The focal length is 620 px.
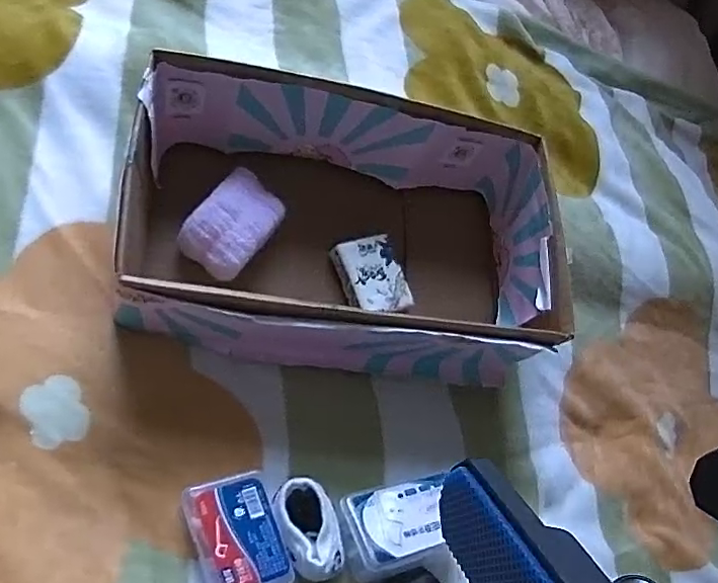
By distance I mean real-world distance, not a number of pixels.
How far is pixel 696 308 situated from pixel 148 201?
22.38 inches

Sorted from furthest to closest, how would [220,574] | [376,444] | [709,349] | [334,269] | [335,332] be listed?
[709,349] → [334,269] → [376,444] → [335,332] → [220,574]

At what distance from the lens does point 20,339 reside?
0.37 m

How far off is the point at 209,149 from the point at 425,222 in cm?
19.4

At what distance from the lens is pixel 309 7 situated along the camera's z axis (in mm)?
627

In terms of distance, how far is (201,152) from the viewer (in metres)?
0.48

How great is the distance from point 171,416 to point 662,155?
2.136ft

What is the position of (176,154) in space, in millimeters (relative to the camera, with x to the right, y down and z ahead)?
(-141, -109, 470)

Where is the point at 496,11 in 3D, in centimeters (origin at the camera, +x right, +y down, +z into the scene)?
(19.3, -34.6, 73.0)

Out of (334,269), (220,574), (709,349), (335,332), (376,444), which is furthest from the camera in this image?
(709,349)

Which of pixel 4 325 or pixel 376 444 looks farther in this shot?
pixel 376 444

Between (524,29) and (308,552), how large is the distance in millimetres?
660

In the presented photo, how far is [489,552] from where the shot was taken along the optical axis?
101 millimetres

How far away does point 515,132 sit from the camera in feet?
1.59

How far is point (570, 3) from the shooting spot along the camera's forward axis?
34.76 inches

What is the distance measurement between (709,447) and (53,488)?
24.82 inches

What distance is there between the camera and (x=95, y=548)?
0.33m

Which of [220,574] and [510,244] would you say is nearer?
[220,574]

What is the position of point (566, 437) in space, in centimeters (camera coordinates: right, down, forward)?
(19.4, 12.8, 53.7)

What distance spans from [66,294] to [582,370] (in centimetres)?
45.4

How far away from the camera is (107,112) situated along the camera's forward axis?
468 millimetres

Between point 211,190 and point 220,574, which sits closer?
point 220,574

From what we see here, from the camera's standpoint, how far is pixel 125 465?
14.51 inches
